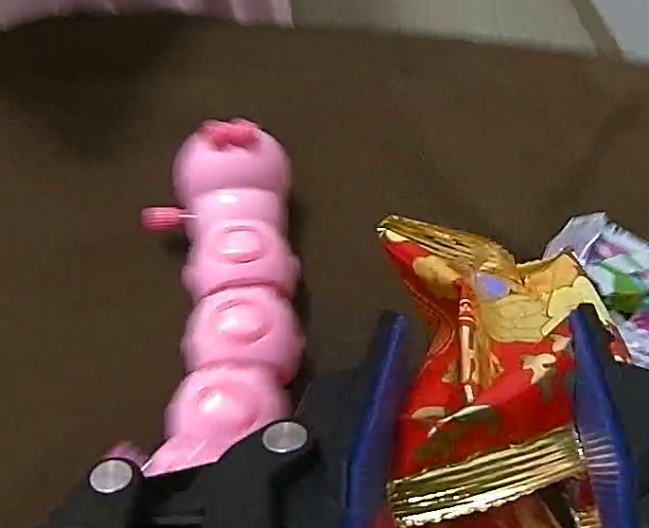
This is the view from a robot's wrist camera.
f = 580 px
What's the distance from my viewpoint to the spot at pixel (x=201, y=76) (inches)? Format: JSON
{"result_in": 9.7}

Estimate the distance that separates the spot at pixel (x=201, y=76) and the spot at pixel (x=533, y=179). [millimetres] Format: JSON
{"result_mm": 153}

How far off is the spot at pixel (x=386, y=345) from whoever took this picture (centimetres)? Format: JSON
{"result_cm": 10.8}

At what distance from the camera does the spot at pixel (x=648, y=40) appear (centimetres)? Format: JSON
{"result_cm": 92.9}

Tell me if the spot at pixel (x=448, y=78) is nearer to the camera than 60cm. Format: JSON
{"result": true}

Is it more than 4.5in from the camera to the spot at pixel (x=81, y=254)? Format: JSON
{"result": true}

